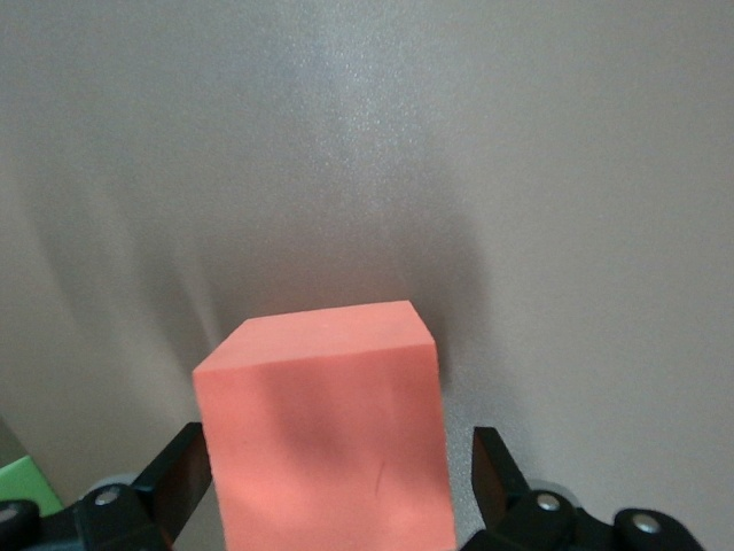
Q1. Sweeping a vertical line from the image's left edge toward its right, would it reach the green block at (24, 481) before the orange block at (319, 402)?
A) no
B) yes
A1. B) yes

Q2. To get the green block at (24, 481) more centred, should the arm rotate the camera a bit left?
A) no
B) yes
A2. B) yes

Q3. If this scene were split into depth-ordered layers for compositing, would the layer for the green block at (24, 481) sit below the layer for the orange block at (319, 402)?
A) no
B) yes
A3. B) yes

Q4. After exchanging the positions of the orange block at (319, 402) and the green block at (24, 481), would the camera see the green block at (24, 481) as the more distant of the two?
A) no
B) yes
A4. A) no

